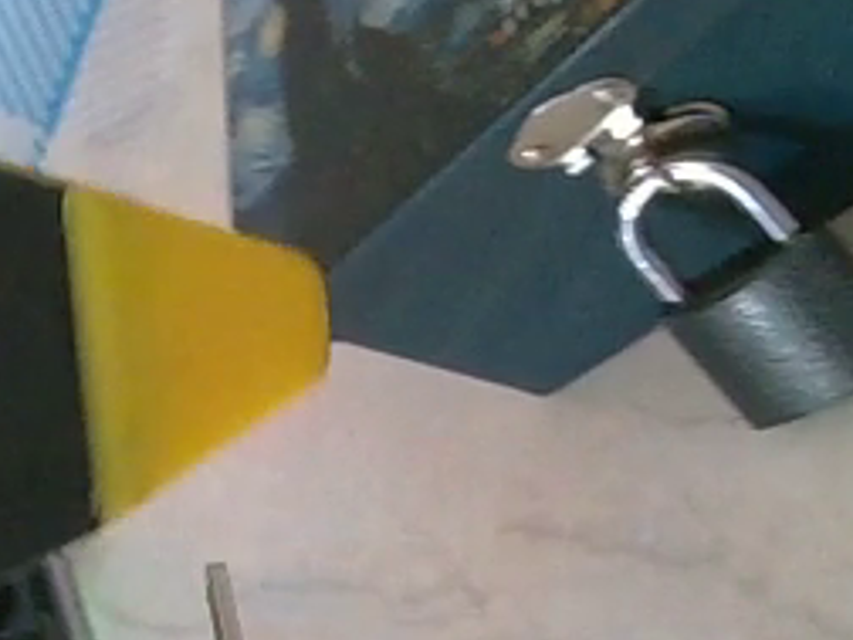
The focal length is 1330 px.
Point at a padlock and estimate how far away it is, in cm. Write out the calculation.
Position in the image: (790, 326)
Opposite edges: (657, 294), (770, 192)
Apparent size = √((770 − 657)² + (294 − 192)²) = 152 px
True size ≈ 2.6 cm
Distance from the camera = focal length × true size ÷ apparent size = 1330 × 2.6 ÷ 152 = 22.8 cm
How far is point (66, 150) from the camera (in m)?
0.631
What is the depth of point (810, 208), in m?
0.232
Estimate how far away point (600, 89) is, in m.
0.198
